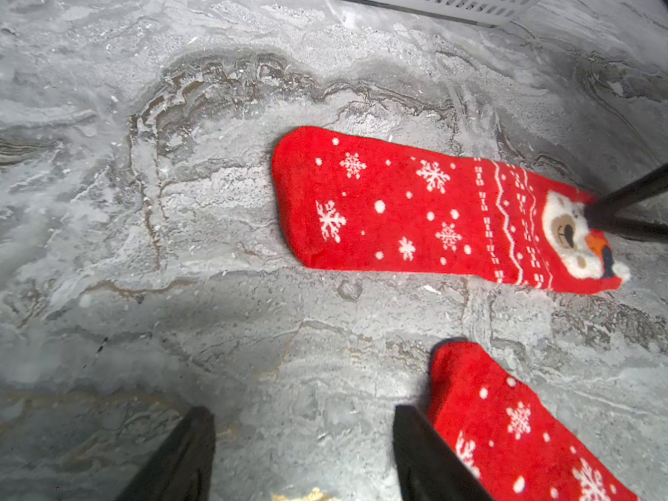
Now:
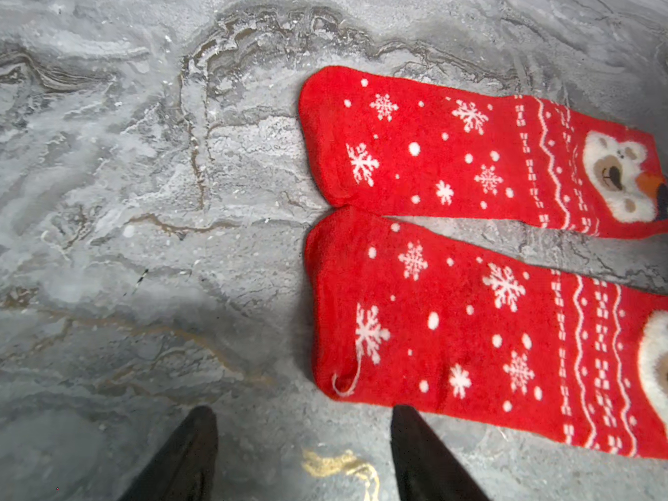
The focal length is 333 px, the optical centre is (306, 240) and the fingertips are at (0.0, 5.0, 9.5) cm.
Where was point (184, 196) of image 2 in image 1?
[140, 258]
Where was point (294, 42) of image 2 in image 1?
[241, 91]
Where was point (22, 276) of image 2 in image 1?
out of view
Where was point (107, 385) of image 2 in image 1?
[72, 462]
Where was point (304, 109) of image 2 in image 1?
[277, 168]
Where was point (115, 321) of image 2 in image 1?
[76, 395]
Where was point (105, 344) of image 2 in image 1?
[67, 420]
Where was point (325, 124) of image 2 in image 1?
[296, 183]
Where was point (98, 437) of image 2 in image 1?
out of view
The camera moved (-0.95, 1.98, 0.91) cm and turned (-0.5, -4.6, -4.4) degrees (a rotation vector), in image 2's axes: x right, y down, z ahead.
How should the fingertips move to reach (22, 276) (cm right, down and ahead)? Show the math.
In image 1: out of view, so can't triangulate
Depth ≈ 12.6 cm
Right of the camera = (x - centre x) · depth / focal length = (22 - 306) · 12.6 / 333 = -10.7 cm
Down from the camera = (y - centre y) · depth / focal length = (276 - 240) · 12.6 / 333 = 1.4 cm
Offset = (right, down, depth) - fingertips = (-10.7, 1.4, 12.6) - (0.0, 5.0, 9.5) = (-10.7, -3.6, 3.1) cm
Is that point where the fingertips would close? no
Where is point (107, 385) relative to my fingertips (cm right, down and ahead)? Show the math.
In image 1: (72, 462)
Lens distortion: small, but non-square pixels can throw off triangulation
Depth ≈ 12.3 cm
Right of the camera ≈ -7.4 cm
Down from the camera ≈ 5.0 cm
Offset = (right, down, depth) - fingertips = (-7.4, 5.0, 12.3) - (0.0, 5.0, 9.5) = (-7.4, 0.0, 2.8) cm
Is that point where the fingertips would close? no
